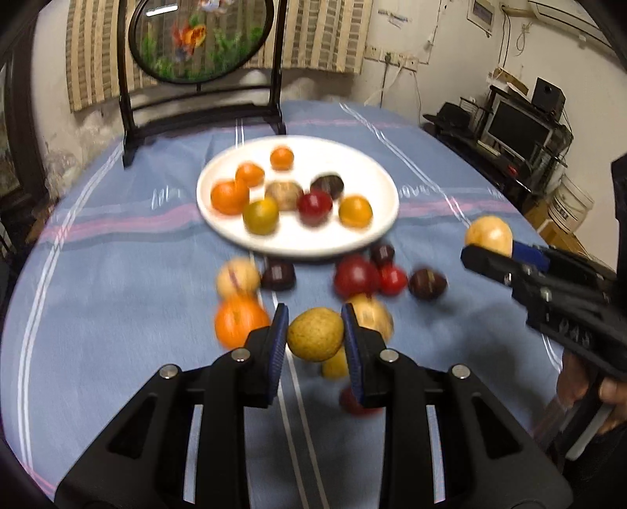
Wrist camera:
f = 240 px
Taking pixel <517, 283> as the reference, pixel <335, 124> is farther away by 16.6 inches.
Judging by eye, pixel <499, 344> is 7.4 inches from the camera.
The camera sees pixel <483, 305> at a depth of 8.7 inches.
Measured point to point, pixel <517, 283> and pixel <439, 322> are 4.8 inches apart.
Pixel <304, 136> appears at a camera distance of 18.2 inches.
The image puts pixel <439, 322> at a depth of 8.1 inches.
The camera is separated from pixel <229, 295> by 7.2 inches.
